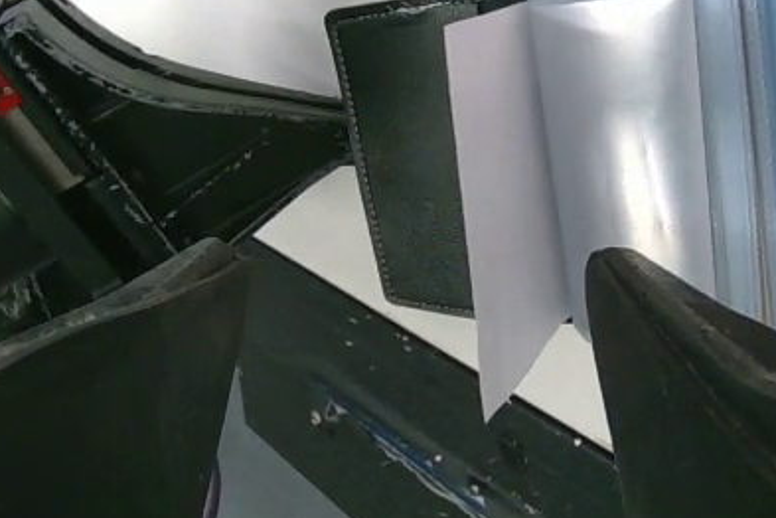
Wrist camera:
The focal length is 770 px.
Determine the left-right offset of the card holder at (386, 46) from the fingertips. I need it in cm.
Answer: left 1.2 cm
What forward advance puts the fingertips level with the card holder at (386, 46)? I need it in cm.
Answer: 9.4 cm
